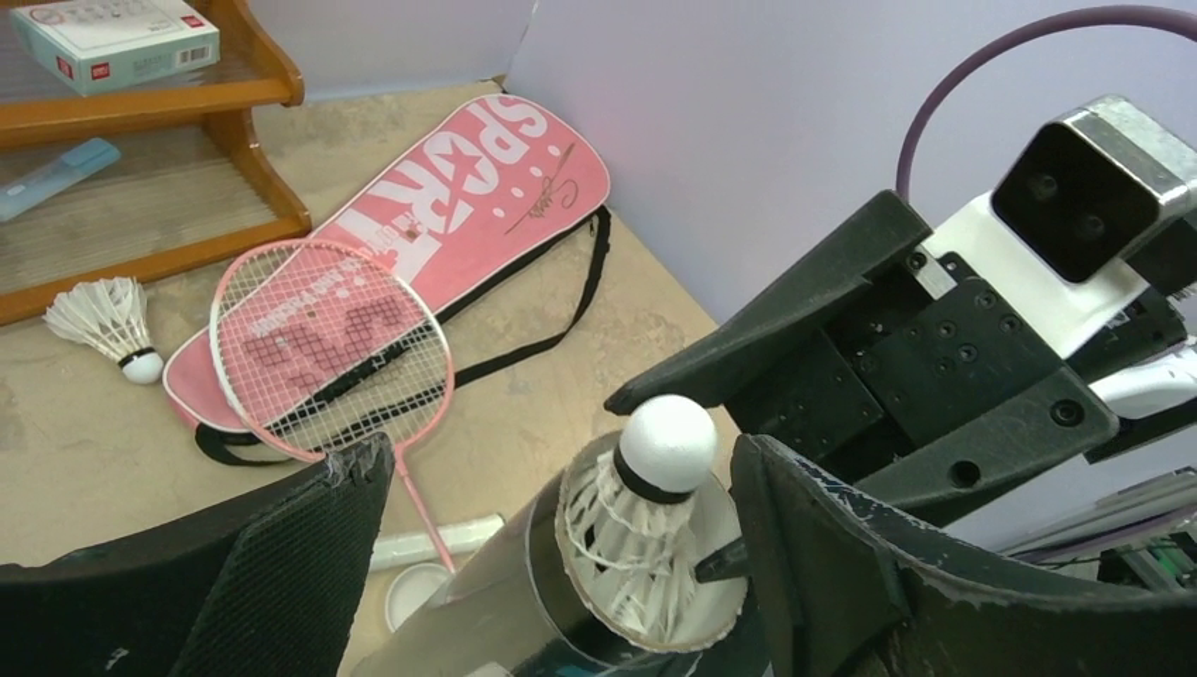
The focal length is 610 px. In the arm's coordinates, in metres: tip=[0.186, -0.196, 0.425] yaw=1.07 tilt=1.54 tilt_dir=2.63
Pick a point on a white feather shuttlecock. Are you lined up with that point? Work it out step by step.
White feather shuttlecock: pixel (630, 504)
Spot straight below the gripper: below the image
Error right in the image ≈ 0.022 m
Error up in the image ≈ -0.005 m (measured in the arm's xy plane; from this camera angle, the point appears above the landing spot)
Image right, in the arm's axes = (cos(yaw), sin(yaw)) = (cos(1.07), sin(1.07)) = (0.480, 0.877)
Image up, in the arm's axes = (-sin(yaw), cos(yaw)) = (-0.877, 0.480)
Move = error right × image right + error up × image up = 0.022 × (0.480, 0.877) + (-0.005) × (-0.877, 0.480) = (0.015, 0.017) m
New position = tip + move = (0.186, -0.196) + (0.015, 0.017) = (0.201, -0.179) m
Distance to move = √(0.015² + 0.017²) = 0.023 m
Lined up (within 0.02 m)? 0.023 ≥ 0.02, so no
